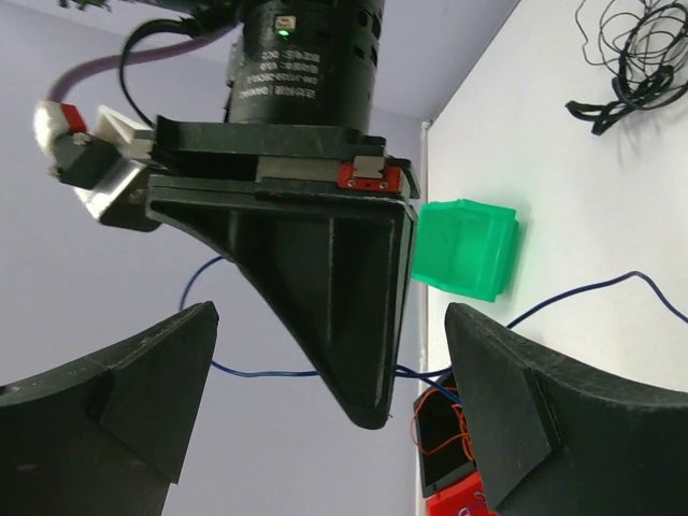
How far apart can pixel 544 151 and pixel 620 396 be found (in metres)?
0.526

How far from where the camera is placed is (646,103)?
38.1cm

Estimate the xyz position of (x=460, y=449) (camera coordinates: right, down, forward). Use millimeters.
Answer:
(144, 236, 532)

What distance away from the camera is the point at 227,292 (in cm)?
70.9

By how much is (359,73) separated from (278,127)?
0.044 metres

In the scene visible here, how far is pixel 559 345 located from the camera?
0.439m

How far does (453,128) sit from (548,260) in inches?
16.12

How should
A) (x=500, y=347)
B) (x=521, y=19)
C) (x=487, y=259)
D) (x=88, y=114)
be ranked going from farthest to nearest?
1. (x=88, y=114)
2. (x=521, y=19)
3. (x=487, y=259)
4. (x=500, y=347)

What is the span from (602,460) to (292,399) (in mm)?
658

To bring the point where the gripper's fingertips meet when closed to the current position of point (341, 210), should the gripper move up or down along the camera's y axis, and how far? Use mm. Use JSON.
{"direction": "up", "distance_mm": 34}

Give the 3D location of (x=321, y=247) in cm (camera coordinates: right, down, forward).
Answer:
(-0.9, -0.6, 15.5)

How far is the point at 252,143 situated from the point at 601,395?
121 millimetres

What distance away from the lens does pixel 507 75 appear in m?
0.641

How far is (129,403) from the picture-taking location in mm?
91

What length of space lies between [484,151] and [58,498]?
27.10 inches

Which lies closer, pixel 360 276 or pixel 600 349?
pixel 360 276

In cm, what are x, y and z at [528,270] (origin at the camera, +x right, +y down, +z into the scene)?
(22.0, 0.8, 51.0)

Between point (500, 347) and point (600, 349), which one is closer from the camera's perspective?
point (500, 347)

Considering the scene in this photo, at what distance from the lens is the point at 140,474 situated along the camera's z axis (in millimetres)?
96

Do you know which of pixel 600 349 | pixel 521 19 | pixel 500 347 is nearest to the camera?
pixel 500 347

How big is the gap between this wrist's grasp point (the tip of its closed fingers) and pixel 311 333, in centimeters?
1.5

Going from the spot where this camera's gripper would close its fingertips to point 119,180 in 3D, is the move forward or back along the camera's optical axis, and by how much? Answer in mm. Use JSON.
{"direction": "forward", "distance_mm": 40}

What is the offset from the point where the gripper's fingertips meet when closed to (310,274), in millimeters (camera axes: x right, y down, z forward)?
(-8, -12, 8)

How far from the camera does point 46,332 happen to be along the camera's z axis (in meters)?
0.621

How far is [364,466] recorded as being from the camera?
2.217 ft

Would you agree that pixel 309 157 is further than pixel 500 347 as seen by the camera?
Yes

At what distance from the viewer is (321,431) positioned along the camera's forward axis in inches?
26.55
